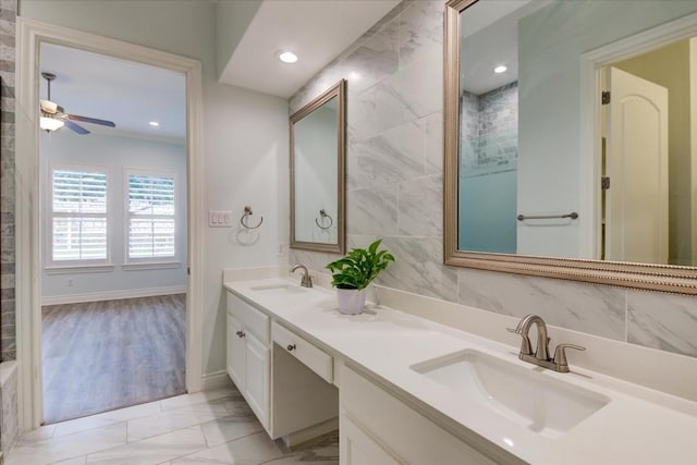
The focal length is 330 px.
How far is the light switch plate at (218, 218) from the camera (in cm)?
248.2
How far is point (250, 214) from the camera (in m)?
2.59
